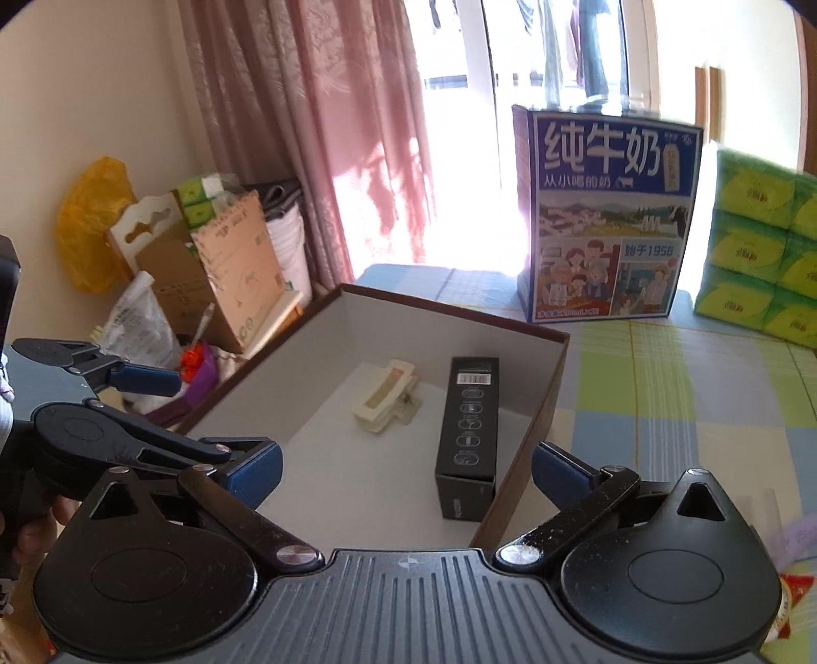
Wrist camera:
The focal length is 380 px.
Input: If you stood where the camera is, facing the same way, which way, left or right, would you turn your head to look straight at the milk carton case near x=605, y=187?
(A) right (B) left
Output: (A) right
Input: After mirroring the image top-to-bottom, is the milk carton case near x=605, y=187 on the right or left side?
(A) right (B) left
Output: (A) right
